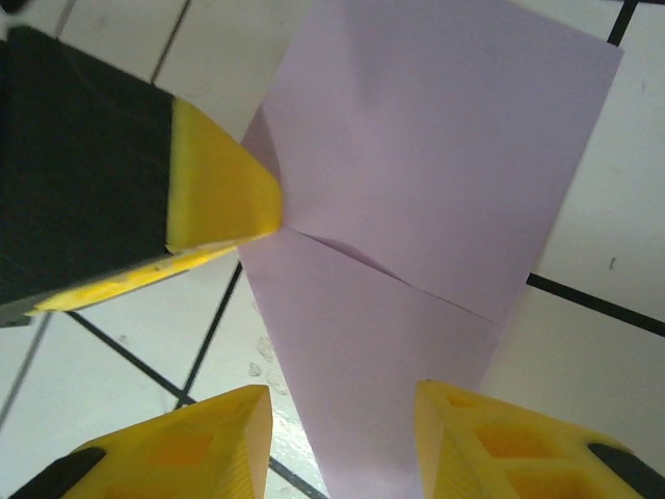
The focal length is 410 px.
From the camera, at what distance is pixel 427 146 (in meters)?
0.15

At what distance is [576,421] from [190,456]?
0.363 ft

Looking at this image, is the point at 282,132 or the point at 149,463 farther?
the point at 282,132

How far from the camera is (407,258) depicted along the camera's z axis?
14.9cm

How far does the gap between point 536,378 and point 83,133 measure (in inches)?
5.42

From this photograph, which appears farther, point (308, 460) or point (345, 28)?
point (345, 28)

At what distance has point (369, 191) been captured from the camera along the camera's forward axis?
0.16m

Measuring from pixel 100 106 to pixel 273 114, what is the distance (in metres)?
0.11

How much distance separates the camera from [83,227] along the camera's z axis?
8.0 cm

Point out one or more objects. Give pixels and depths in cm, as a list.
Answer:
- thin lavender-purple paper plane [436,187]: 14.9 cm

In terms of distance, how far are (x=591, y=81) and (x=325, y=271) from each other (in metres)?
0.11

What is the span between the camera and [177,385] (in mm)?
177

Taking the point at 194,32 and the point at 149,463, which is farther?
the point at 194,32

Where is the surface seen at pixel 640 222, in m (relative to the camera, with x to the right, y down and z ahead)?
(0.094, -0.009, 0.124)

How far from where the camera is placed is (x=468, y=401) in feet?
0.26

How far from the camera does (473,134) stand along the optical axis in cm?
14.7

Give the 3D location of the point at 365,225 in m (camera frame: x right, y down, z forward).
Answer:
(0.013, -0.011, 0.157)

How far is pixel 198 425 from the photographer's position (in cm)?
7.2
